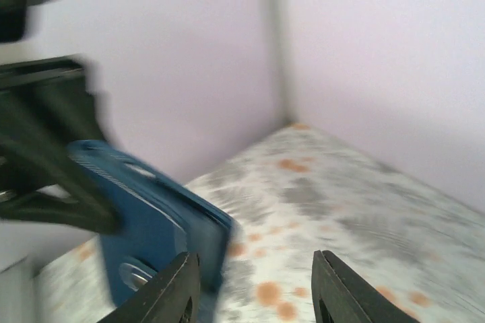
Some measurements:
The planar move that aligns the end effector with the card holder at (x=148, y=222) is 44 mm left and 2 mm up.
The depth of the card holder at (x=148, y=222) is 114 mm.
